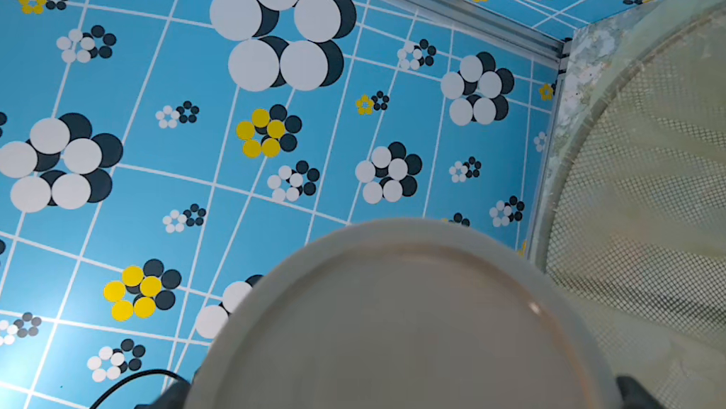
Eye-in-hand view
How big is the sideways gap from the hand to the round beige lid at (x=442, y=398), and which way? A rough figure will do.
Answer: 10 mm to the right
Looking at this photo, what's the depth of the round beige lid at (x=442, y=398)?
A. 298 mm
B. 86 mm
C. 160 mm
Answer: B. 86 mm
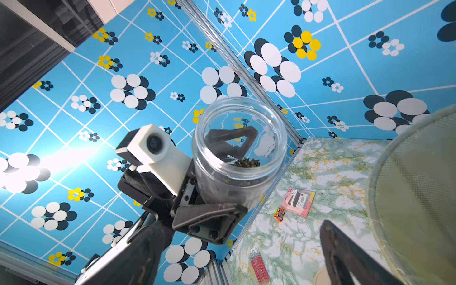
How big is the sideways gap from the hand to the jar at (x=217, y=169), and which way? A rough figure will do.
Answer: 15 mm to the left
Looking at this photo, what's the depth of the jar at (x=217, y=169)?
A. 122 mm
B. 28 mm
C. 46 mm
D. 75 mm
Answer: A. 122 mm
